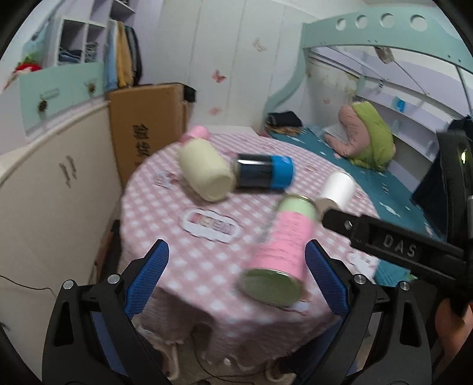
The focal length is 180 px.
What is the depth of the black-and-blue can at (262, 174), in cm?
33.3
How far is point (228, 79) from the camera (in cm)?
149.5
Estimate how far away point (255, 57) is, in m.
1.387
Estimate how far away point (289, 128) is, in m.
1.587
